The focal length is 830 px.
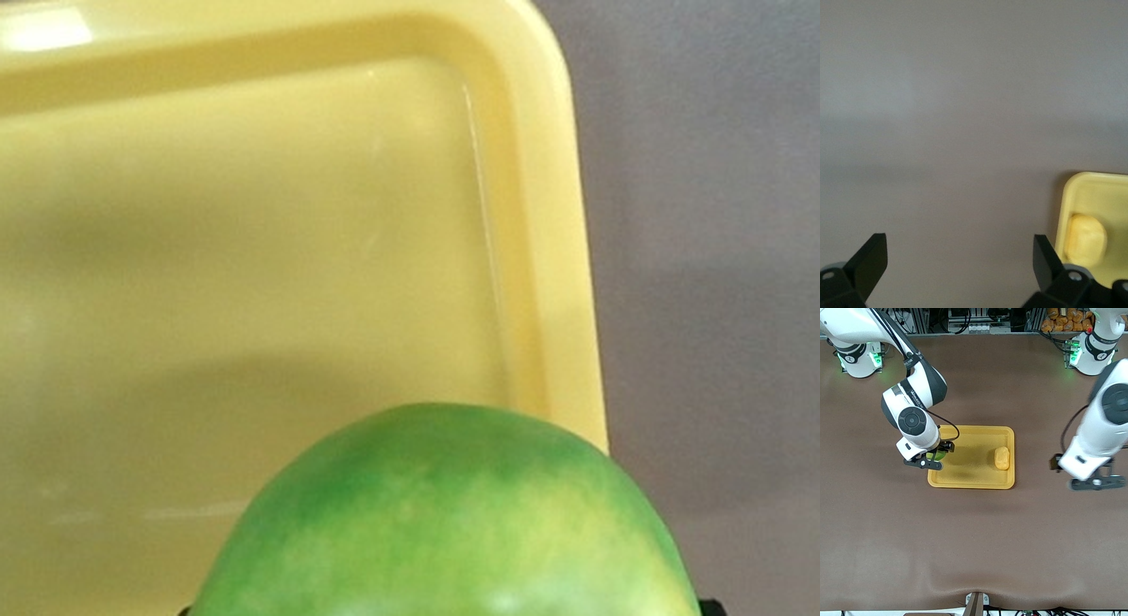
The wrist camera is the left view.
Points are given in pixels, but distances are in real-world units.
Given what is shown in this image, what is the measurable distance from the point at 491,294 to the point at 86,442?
126mm

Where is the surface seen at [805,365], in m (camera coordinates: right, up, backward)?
(0.119, -0.017, -0.235)

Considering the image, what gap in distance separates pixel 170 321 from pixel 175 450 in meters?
0.040

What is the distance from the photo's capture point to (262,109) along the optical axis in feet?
0.714

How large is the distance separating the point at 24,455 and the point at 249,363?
7.4 centimetres

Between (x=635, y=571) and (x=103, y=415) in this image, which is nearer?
(x=635, y=571)

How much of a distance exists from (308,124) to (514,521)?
138 mm

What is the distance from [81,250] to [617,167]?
0.480 feet

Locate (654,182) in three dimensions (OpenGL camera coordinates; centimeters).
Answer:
(6.8, 3.5, -22.2)

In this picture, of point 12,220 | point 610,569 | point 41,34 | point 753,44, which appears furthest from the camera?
point 12,220

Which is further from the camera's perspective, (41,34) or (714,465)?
(714,465)

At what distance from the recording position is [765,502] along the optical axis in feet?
0.818

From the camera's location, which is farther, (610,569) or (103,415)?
(103,415)

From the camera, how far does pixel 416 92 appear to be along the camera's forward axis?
0.213 metres

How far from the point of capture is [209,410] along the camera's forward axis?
0.245 m

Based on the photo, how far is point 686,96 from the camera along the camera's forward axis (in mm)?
215

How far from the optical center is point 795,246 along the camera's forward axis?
0.224 meters

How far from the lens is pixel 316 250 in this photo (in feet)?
0.748

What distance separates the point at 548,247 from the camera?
7.77 inches

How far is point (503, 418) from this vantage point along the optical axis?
0.131 metres

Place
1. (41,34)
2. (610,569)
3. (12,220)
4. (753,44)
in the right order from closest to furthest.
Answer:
1. (610,569)
2. (41,34)
3. (753,44)
4. (12,220)

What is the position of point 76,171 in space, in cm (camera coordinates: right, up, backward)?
(-8.6, 3.5, -22.6)

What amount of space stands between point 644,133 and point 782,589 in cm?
15.8
